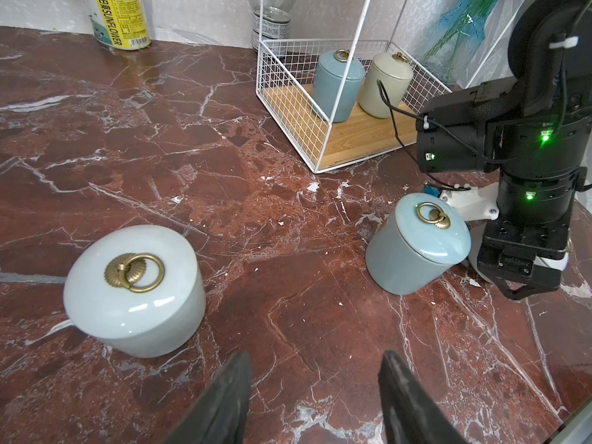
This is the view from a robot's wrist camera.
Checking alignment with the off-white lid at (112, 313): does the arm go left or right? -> left
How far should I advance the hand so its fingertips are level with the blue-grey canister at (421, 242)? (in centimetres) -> 13.4
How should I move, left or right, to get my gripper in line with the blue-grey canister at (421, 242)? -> right
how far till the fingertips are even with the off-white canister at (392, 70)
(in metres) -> 0.414
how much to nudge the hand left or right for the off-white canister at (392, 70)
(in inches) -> 5.1 to the right
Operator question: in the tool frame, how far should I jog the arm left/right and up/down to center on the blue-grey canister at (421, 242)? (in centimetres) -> 9.9 to the right, 3.2 down
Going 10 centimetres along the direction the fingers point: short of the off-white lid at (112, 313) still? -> No.
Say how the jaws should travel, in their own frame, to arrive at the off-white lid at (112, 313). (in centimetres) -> 11.8 to the left, 2.3 down, 4.5 forward
